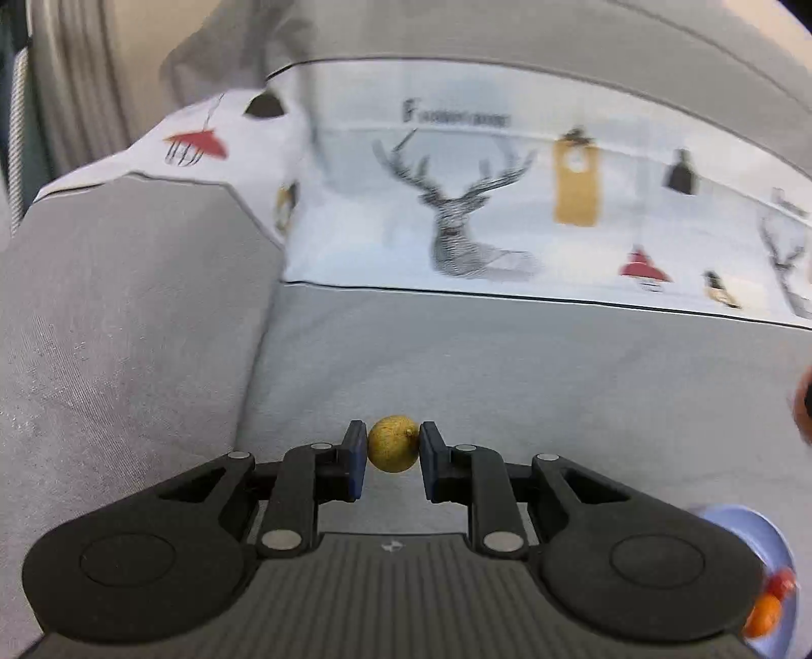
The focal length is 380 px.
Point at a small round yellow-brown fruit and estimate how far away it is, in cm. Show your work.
Location: (393, 440)
Endpoints: (393, 415), (393, 472)
Apparent size = 472 - 415 = 57 px
Physical size: about 2.3 cm
Depth = focal length * physical size / apparent size = 380 * 2.3 / 57 = 15.3 cm
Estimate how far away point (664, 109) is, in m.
0.339
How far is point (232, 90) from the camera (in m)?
0.398
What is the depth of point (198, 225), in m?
0.242
